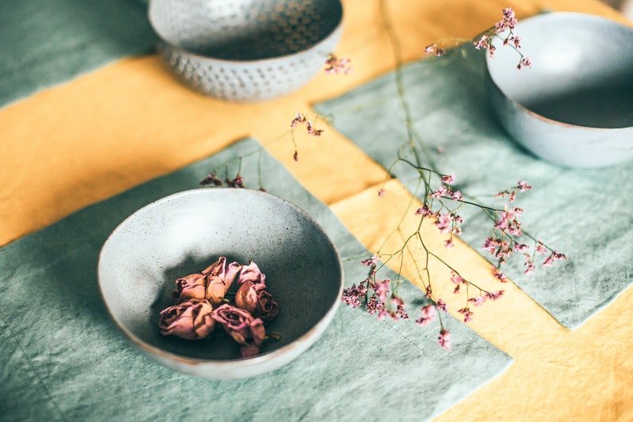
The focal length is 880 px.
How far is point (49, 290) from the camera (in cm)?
58.5
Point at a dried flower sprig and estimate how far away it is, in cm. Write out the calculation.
Location: (447, 218)
Edges: (438, 341), (507, 8)
Span in pixels = sqrt((507 - 438)^2 + (341 - 8)^2) = 340 px
Physical span: about 22.9 cm
Depth = focal length * physical span / span in pixels = 880 * 22.9 / 340 = 59.3 cm
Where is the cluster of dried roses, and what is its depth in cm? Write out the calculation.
Location: (218, 308)
Edges: (160, 313), (277, 303)
Span in pixels = sqrt((277 - 160)^2 + (313 - 303)^2) = 117 px
Physical span: about 7.3 cm
Depth = focal length * physical span / span in pixels = 880 * 7.3 / 117 = 54.9 cm
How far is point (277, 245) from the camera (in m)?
0.580
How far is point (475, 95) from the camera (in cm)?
75.2
